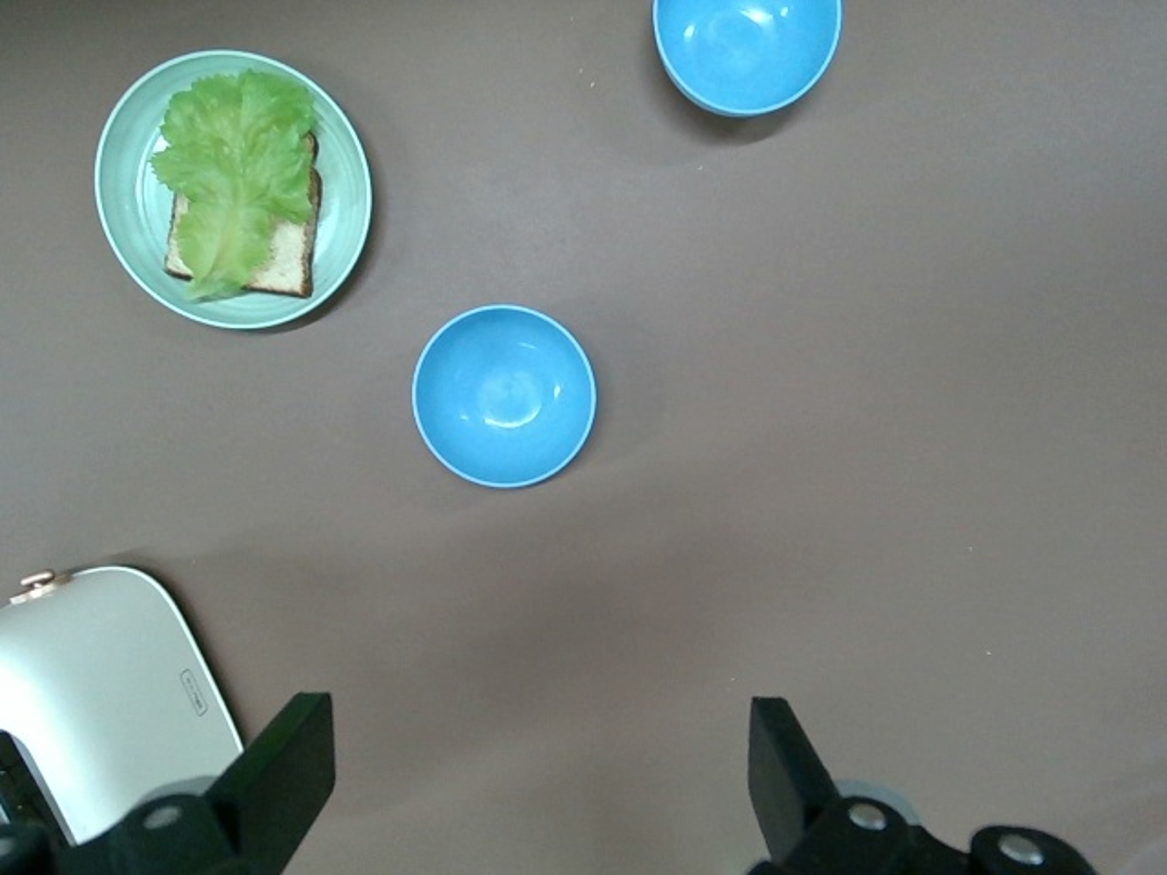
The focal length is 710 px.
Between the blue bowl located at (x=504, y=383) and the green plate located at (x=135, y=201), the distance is 12 in.
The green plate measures 8 in across.
